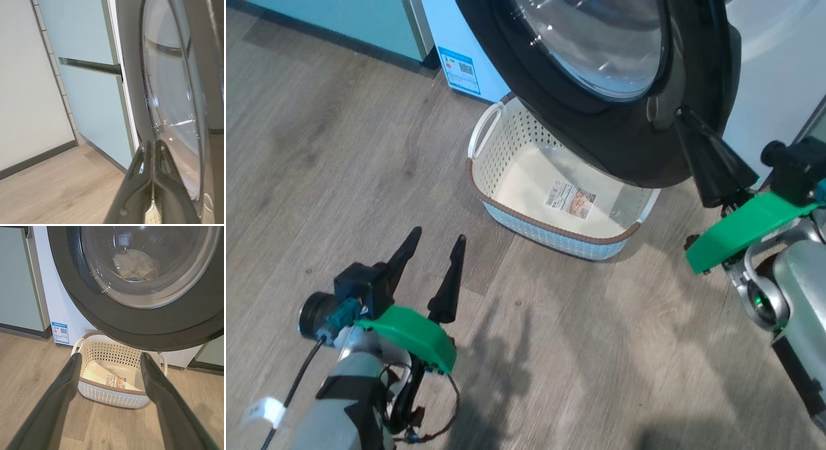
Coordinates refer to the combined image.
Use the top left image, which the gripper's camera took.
Query: How much distance separates the camera from the spot at pixel [11, 175], in cm? A rough figure will do. Format: JSON
Result: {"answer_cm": 113}
Query: From where this photo was taken, how far away is the spot at pixel [59, 191], in cm? A rough figure will do. Format: JSON
Result: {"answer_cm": 94}
Query: Determine the distance from the spot at pixel [22, 8] to the spot at pixel [35, 68]. Report lengths in cm. A rough figure will do. Format: JSON
Result: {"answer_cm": 24}
Query: Between the spot at pixel [75, 132] and the spot at pixel [11, 175], how far is it, in cm? A rough figure will do. Format: JSON
Result: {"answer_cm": 36}
Query: What's the distance to the spot at pixel [103, 155] from the camera position, in cm? A rough figure will do. Format: JSON
Result: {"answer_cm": 112}
Query: I want to know how far the spot at pixel [103, 182] is from the camera. Report lengths in cm. A rough figure will do. Format: JSON
Result: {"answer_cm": 92}
Query: Say the depth of the spot at pixel [75, 132]. Report lengths in cm. A rough figure will do. Format: JSON
Result: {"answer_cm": 121}
Query: In this picture, how far from the camera is the spot at pixel [35, 68], in cm? A rough figure will do. Format: JSON
Result: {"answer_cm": 102}
